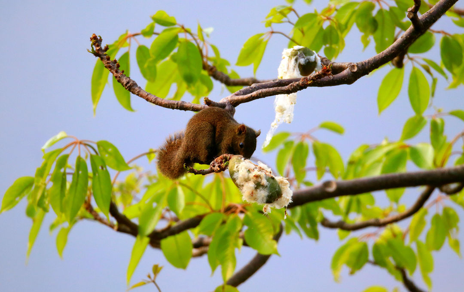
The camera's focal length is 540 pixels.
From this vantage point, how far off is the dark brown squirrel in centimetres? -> Roughly 89.8 centimetres.
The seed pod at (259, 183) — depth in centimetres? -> Roughly 80.3 centimetres.
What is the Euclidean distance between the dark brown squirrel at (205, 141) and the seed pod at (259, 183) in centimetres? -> Roughly 14.2 centimetres.
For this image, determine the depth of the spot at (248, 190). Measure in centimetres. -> Roughly 79.4 centimetres.
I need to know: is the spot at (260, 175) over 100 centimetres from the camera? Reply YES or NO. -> NO.
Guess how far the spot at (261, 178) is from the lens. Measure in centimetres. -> Roughly 80.5 centimetres.
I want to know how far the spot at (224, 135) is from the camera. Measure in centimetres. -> Roughly 90.0 centimetres.
